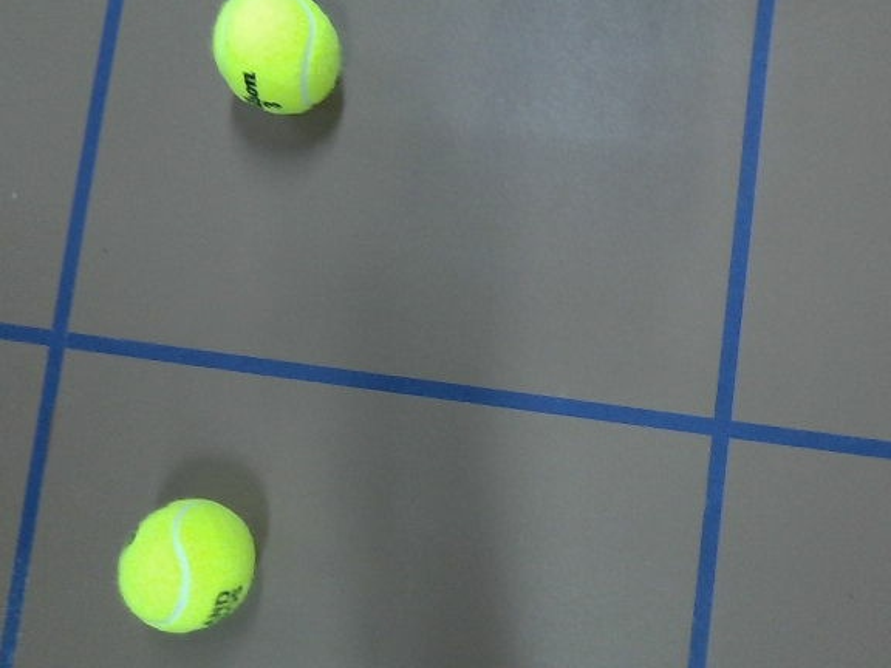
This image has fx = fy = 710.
Find the true width of the ball @ x=187, y=562. Roughly is fine.
=> Approximately 7 cm
Find the depth of the ball @ x=187, y=562. Roughly is fine.
=> Approximately 36 cm
